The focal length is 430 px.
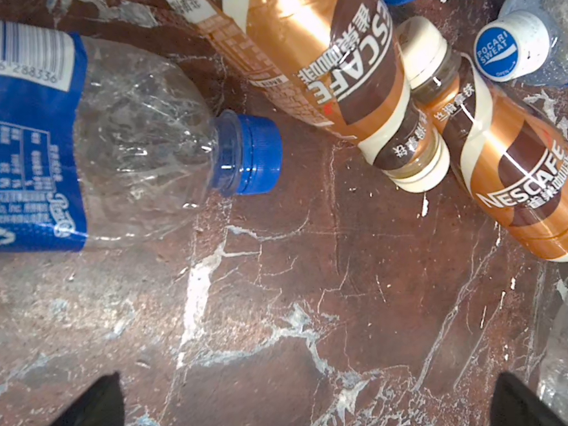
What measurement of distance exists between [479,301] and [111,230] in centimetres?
25.9

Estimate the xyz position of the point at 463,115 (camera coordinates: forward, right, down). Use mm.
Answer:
(206, 89, -45)

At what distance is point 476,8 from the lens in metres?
0.24

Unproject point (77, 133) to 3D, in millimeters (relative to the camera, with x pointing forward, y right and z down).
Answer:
(134, -63, -23)

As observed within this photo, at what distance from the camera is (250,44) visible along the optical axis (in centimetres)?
13.7

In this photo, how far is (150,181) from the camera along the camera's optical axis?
0.15m

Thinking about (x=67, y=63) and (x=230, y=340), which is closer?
(x=67, y=63)

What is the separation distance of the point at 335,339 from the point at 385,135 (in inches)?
4.57

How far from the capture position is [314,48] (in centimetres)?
13.7

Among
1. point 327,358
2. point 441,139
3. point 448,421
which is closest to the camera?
point 441,139

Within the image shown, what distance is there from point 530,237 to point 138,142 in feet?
0.72

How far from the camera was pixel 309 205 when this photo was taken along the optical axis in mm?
220

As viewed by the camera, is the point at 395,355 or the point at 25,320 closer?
the point at 25,320

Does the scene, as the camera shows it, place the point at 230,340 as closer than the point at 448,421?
Yes

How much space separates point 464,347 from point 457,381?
2.3 cm

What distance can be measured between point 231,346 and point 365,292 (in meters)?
0.08

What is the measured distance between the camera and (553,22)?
8.15 inches

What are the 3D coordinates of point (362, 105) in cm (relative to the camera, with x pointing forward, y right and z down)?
(16.0, 3.0, -3.8)

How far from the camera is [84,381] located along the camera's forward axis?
0.19 m

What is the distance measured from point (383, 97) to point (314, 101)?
0.03 meters

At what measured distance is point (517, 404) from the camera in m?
0.09

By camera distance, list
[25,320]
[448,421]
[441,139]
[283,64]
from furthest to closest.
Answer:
[448,421], [441,139], [25,320], [283,64]

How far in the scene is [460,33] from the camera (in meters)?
0.24
